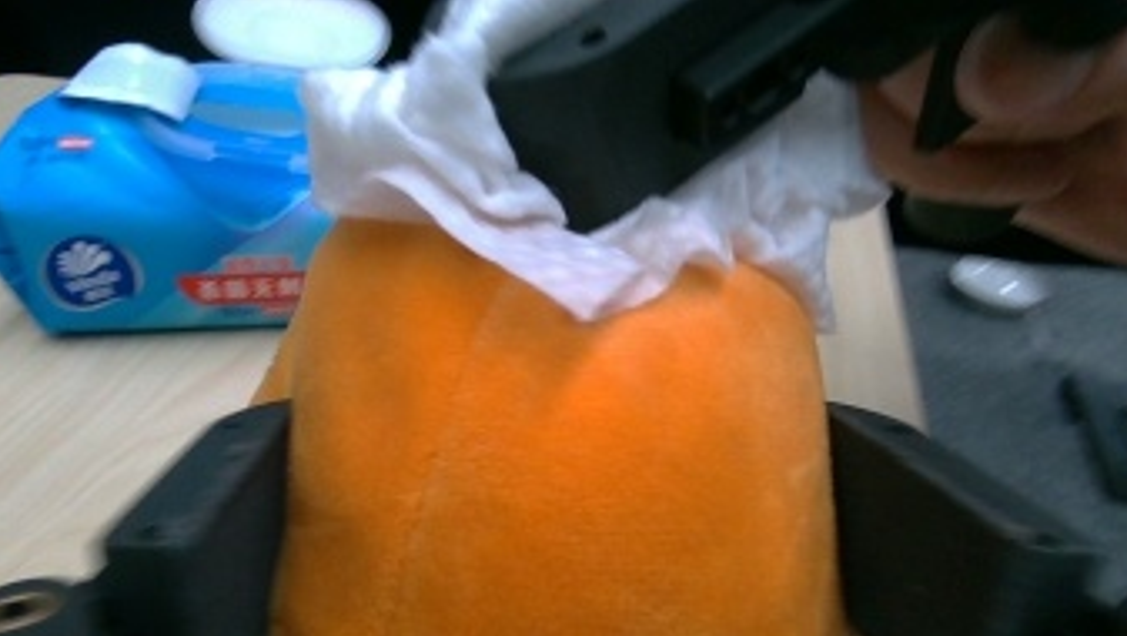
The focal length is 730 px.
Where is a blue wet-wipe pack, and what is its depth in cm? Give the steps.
Location: (155, 229)
Edges: (150, 109), (158, 327)
Size in the image = sqrt((158 - 150)^2 + (327 - 109)^2) = 218 px
Actual size ≈ 8.1 cm
Depth = focal length * actual size / size in the image = 730 * 8.1 / 218 = 27.1 cm
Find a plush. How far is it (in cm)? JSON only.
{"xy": [560, 624], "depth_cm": 6.7}
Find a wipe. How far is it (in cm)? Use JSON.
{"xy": [413, 152], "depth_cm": 7.6}
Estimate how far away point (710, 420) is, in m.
0.07
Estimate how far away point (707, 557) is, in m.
0.07
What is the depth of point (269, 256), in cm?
26.1
